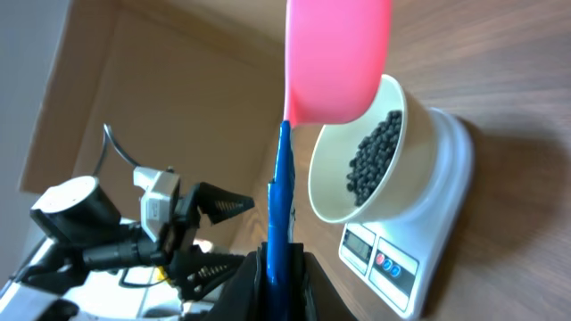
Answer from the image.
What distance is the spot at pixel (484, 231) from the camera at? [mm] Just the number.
255

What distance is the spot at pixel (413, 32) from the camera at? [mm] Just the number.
451

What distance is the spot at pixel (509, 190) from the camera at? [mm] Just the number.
246

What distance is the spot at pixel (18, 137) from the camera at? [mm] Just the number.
914

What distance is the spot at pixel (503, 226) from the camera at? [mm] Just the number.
241

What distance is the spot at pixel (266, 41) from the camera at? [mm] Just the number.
1010

